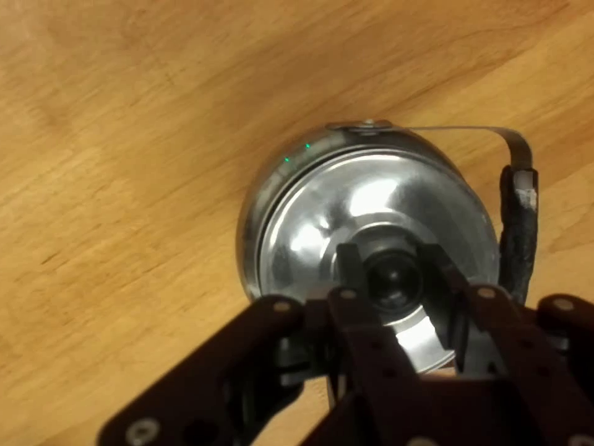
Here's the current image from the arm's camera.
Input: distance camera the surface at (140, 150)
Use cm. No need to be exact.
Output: 24 centimetres
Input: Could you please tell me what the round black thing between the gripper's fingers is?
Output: The knob of a lid
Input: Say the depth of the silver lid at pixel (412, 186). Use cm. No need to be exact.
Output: 17 centimetres
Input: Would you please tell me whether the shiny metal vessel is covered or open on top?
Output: Covered, with its lid on
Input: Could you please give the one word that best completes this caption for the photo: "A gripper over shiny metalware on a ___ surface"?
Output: Wooden
